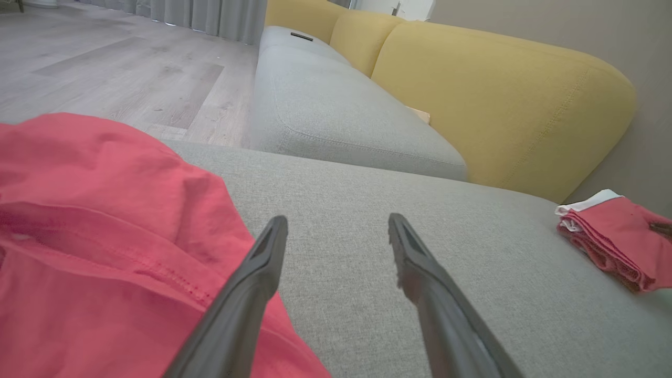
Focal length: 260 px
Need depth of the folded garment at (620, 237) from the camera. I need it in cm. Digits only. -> 33.1
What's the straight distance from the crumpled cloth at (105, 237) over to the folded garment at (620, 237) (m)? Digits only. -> 0.545
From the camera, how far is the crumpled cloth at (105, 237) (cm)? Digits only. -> 12.2
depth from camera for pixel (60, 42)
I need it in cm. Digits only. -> 140.0
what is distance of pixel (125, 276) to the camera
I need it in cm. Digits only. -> 10.8
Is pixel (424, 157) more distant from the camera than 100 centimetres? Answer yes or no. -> no
